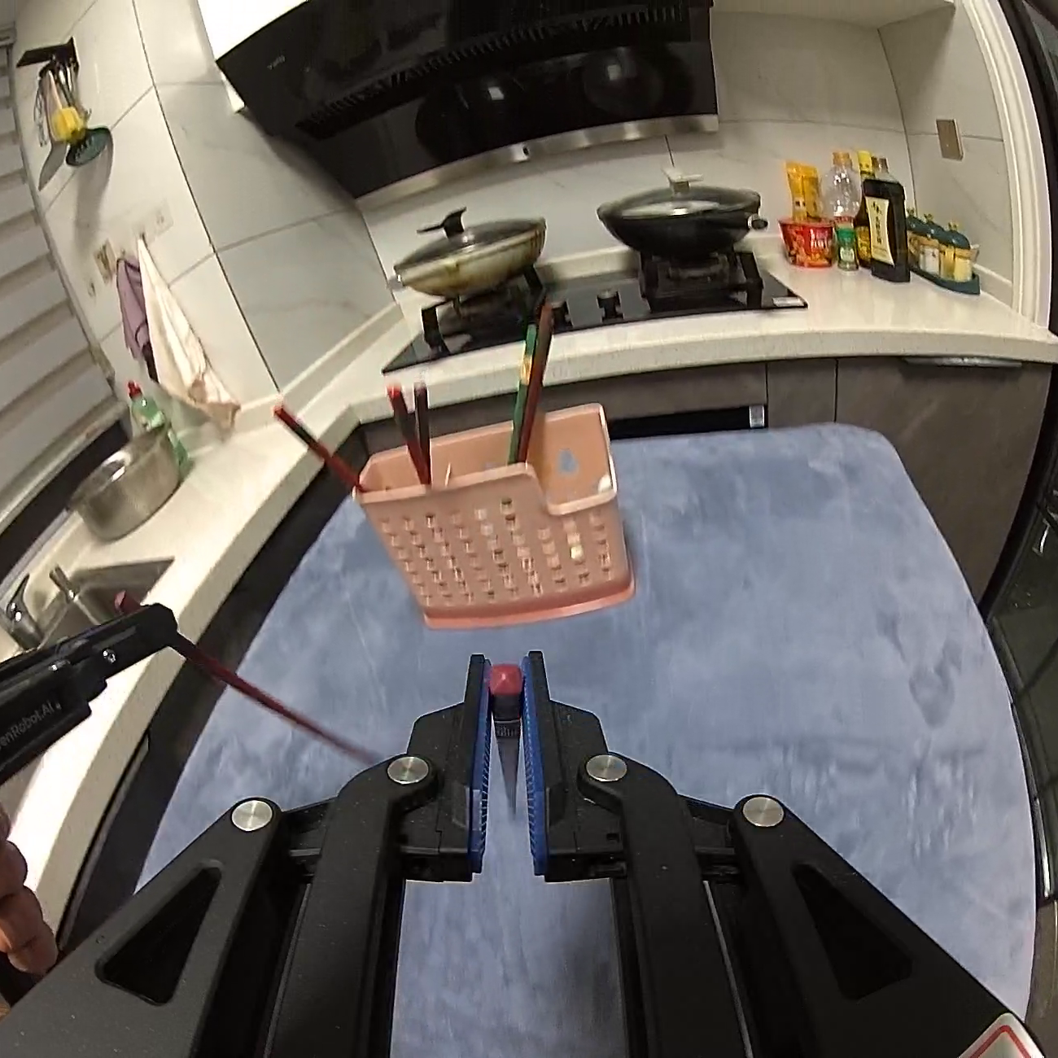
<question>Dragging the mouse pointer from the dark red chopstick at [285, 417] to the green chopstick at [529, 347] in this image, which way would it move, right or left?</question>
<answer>right</answer>
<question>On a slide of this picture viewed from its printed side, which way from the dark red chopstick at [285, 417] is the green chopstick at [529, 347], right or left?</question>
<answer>right</answer>
